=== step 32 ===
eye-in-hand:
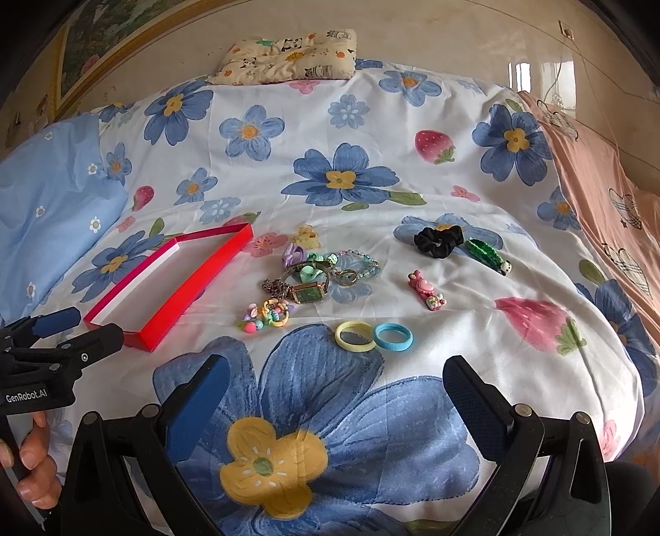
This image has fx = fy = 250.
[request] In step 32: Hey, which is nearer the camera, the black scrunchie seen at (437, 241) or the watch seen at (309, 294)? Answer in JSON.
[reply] {"answer": "watch"}
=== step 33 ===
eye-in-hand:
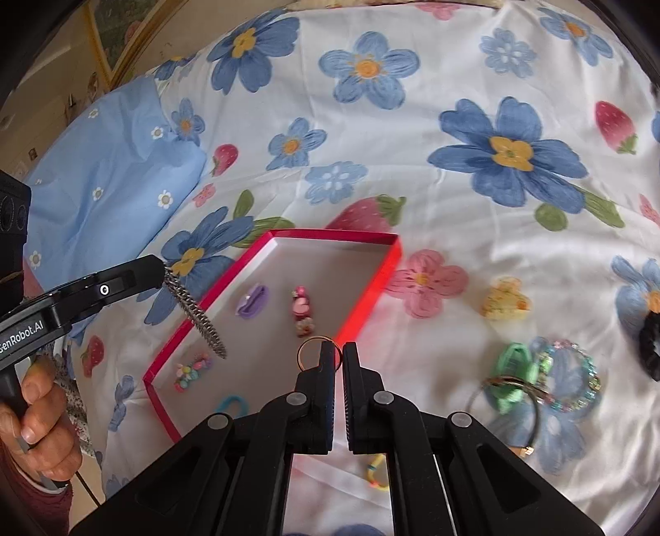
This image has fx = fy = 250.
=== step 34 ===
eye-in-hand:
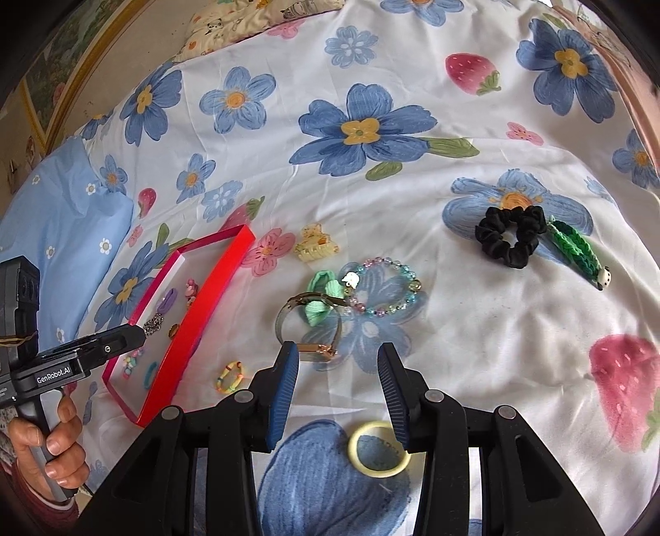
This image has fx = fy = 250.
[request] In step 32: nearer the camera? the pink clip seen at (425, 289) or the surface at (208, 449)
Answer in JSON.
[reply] {"answer": "surface at (208, 449)"}
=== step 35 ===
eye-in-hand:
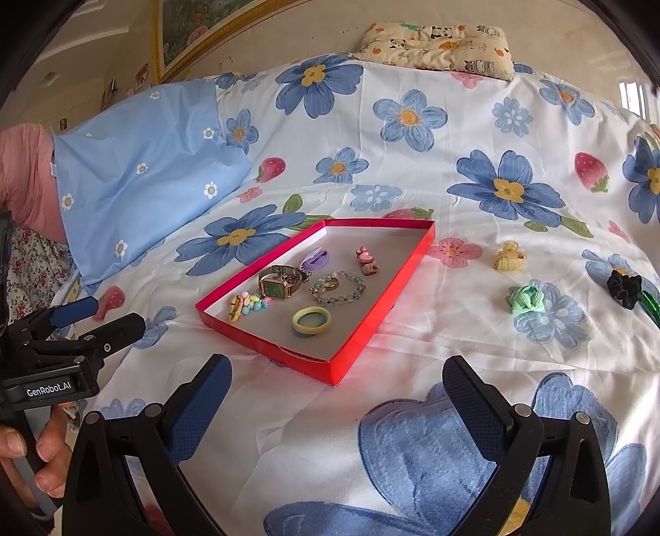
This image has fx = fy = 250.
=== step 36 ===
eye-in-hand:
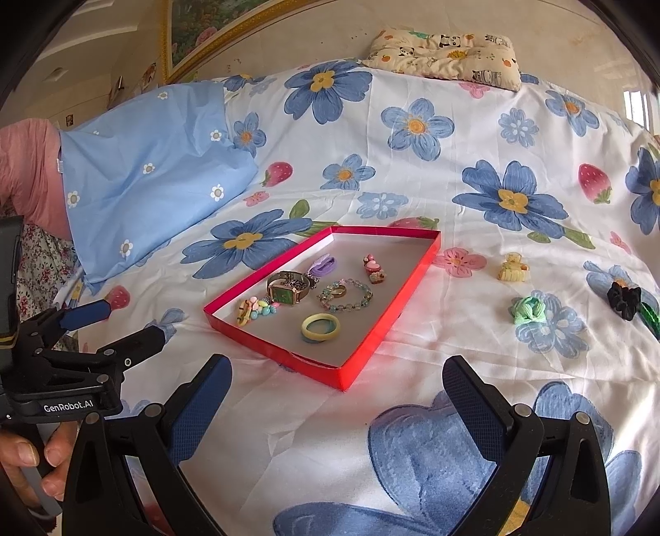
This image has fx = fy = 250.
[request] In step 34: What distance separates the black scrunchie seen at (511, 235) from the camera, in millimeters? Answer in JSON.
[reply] {"answer_mm": 186}
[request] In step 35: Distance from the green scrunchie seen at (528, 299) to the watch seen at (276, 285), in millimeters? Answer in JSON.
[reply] {"answer_mm": 282}
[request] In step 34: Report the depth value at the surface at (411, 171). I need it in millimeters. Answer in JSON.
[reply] {"answer_mm": 314}
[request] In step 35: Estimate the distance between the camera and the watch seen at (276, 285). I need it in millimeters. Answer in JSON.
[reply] {"answer_mm": 297}
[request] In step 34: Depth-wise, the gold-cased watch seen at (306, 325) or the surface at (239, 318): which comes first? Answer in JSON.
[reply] {"answer": "gold-cased watch seen at (306, 325)"}
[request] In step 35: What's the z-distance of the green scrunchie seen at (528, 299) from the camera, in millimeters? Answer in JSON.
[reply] {"answer_mm": 203}
